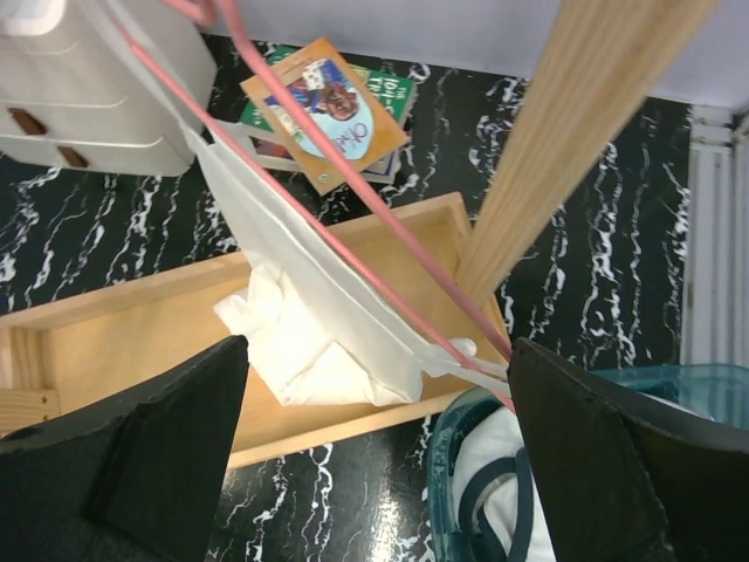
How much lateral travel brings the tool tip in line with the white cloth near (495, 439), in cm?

Measured sideways from the fingers, the position of the white cloth near (495, 439) is 12.5 cm right.

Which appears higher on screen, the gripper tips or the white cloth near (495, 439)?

The gripper tips are higher in the picture.

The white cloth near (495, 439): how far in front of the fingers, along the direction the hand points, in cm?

Projected onto the approach axis, the distance from the fingertips to the white cloth near (495, 439) comes to 10.5 cm.

